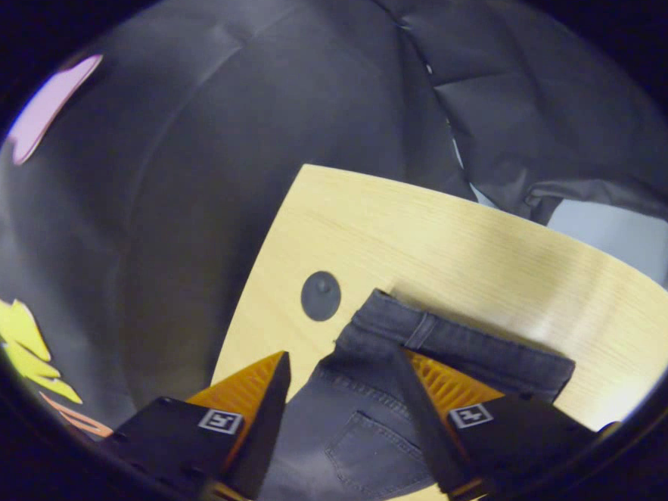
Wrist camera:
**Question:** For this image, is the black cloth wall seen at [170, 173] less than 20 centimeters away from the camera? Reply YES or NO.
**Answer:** NO

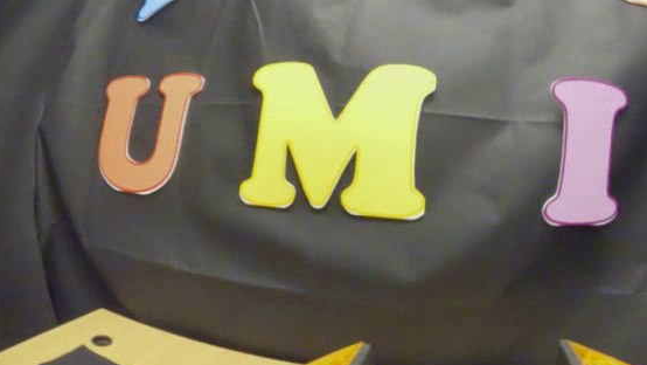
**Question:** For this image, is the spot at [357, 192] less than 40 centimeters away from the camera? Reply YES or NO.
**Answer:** NO

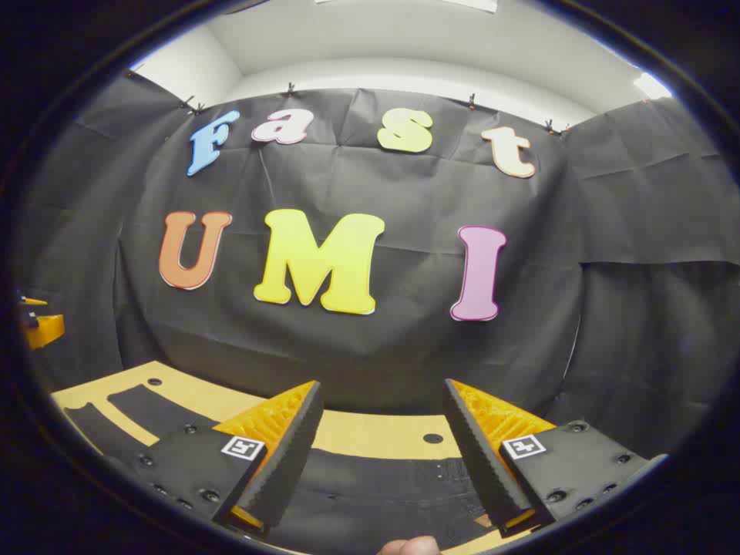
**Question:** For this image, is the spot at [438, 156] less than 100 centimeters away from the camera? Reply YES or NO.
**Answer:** YES

